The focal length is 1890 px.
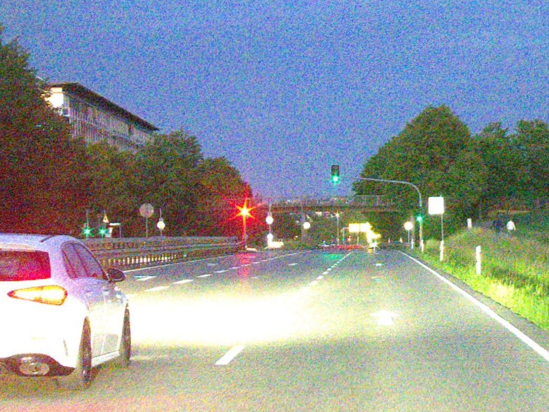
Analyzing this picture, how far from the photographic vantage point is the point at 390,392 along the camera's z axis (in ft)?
55.2

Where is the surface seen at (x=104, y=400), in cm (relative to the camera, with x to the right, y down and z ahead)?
(-143, 162, 1594)

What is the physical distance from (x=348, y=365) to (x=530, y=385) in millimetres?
2768

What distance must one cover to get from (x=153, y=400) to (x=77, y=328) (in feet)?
2.94

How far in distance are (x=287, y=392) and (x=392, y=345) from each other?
21.5 ft

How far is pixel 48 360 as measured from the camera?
50.9 ft

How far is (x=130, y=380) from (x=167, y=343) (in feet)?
18.2

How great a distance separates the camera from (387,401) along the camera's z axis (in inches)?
626

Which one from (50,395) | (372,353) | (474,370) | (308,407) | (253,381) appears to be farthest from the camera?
(372,353)

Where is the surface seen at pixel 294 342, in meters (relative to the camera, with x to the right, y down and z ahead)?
(0.25, 1.69, 23.59)

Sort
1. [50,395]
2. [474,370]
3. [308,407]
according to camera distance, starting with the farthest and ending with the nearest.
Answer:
[474,370], [50,395], [308,407]

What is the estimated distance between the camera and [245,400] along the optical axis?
15976 millimetres

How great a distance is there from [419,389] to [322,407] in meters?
1.82

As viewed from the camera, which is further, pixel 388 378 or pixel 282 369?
pixel 282 369

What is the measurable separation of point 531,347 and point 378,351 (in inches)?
79.7

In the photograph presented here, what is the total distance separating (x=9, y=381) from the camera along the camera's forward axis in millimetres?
15490

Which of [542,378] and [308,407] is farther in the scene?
[542,378]

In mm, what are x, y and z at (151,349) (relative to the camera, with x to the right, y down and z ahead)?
(-1445, 1677, 22309)

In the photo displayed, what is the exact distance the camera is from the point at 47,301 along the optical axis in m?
15.6

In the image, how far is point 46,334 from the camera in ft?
50.9

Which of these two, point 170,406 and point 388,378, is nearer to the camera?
point 170,406

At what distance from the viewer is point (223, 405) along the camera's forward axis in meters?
15.6

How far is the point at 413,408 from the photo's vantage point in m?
15.3
